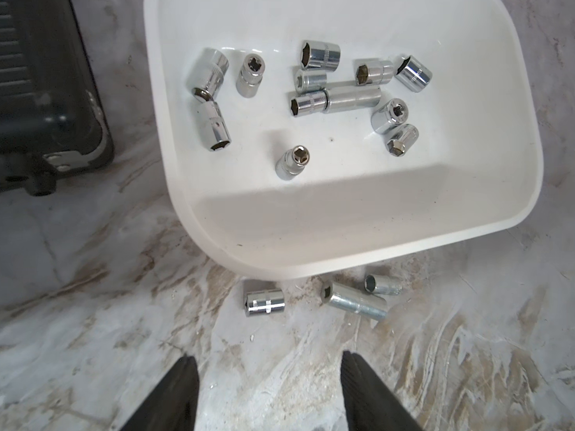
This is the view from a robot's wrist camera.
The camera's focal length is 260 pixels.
Query: Would cropping away the right half of the photo leave the small socket located at (403, 139) in it?
Result: No.
Query: Would the small socket located at (403, 139) get closer to the centre if the camera's view shifted left?
Result: No.
Query: Reading the image from its top edge downward, does the small socket located at (403, 139) come after the short chrome socket located at (320, 53)?
Result: Yes.
Query: If a banner gradually covered the image from the bottom up, which of the small socket located at (403, 139) or the short chrome socket located at (320, 53) would be hidden first?
Result: The small socket.
